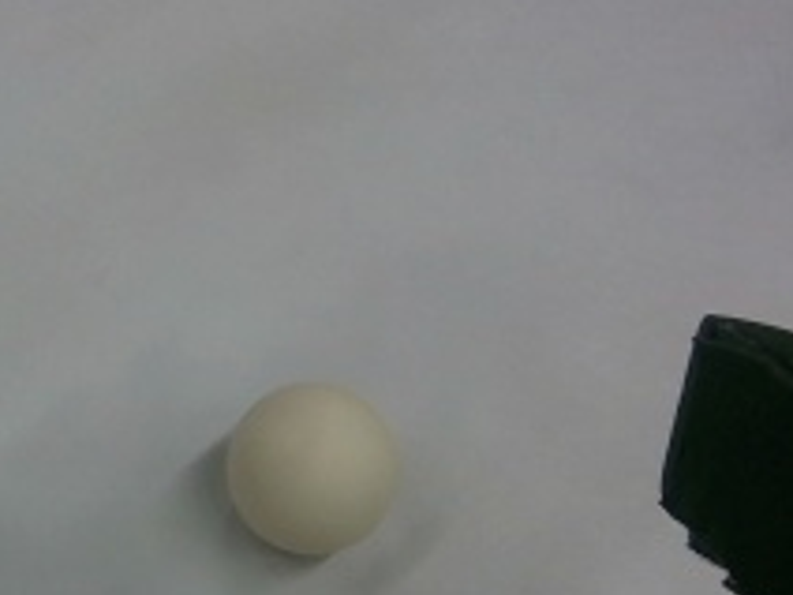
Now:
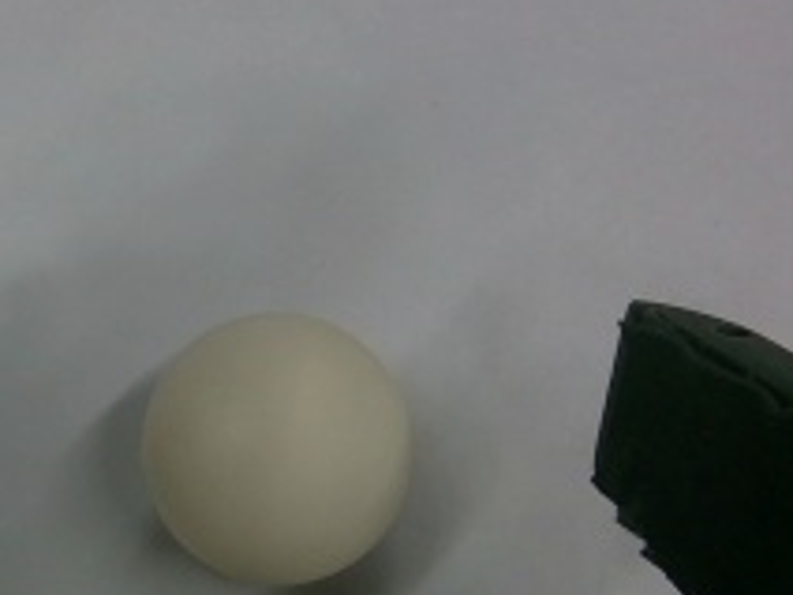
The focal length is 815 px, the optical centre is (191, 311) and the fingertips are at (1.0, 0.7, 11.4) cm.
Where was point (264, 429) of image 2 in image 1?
[304, 436]
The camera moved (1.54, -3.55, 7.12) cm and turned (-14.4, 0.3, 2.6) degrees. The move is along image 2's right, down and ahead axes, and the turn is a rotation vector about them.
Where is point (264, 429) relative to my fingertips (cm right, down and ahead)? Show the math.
In image 1: (304, 436)
Lens distortion: small
With the camera's turn undone = (304, 436) rotated by (14.4, -0.3, -2.6) degrees = (300, 225)
Shift in y = 225 - 429 = -204 px
Pixels from centre = 225 - 311 = -86 px
Depth = (focal length · move down - pixels from centre · move ahead) / shift = (815 · (-3.55) - (-86) · 7.12) / (-204) = (-2893.25 - (-612.32)) / (-204) = -2280.93 / (-204) = 11.2 cm
Right of the camera = (x - centre x) · depth / focal length = (264 - 191) · 11.2 / 815 = 1.0 cm
Down from the camera = (y - centre y) · depth / focal length = (429 - 311) · 11.2 / 815 = 1.6 cm
From the fingertips = (right, down, depth) - fingertips = (1.0, 1.6, 11.2) - (1.0, 0.7, 11.4) = (0.0, 0.9, -0.2) cm
Between the fingers? yes
